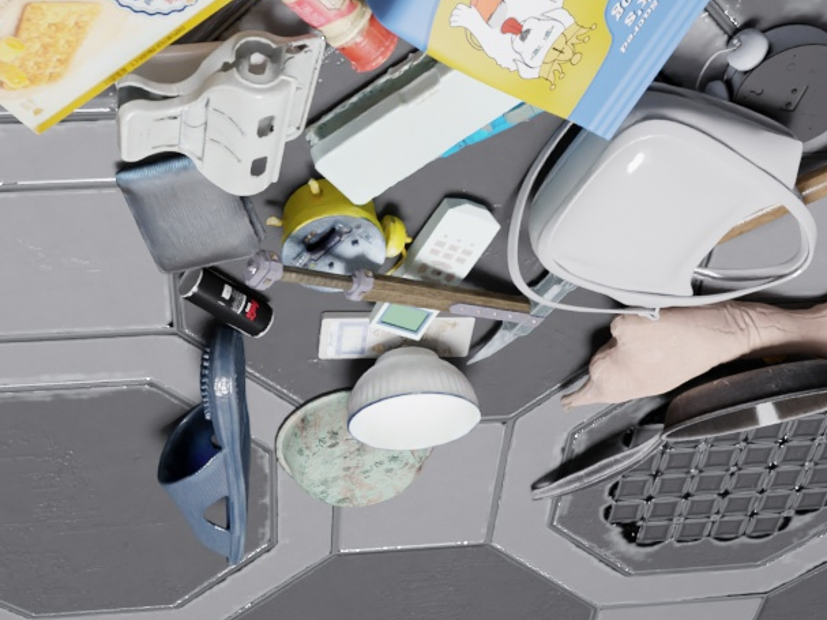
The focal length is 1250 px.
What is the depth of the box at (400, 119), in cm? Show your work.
Edge pixels: (325, 179), (471, 77)
Physical span ~ 13.2 cm
Span in pixels = sqrt((471 - 325)**2 + (179 - 77)**2) = 178 px
Distance = focal length * physical span / span in pixels = 1250 * 13.2 / 178 = 92.7 cm
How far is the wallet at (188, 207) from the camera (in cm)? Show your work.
Edge pixels: (163, 156), (215, 265)
Physical span ~ 9.5 cm
Span in pixels = sqrt((215 - 163)**2 + (265 - 156)**2) = 121 px
Distance = focal length * physical span / span in pixels = 1250 * 9.5 / 121 = 98.1 cm
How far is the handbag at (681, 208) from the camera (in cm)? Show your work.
Edge pixels: (508, 225), (817, 225)
Physical span ~ 24.3 cm
Span in pixels = 817 - 508 = 309 px
Distance = focal length * physical span / span in pixels = 1250 * 24.3 / 309 = 98.3 cm
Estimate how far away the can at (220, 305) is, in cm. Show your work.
Edge pixels: (181, 274), (271, 325)
Physical span ~ 8.7 cm
Span in pixels = sqrt((271 - 181)**2 + (325 - 274)**2) = 103 px
Distance = focal length * physical span / span in pixels = 1250 * 8.7 / 103 = 105.6 cm
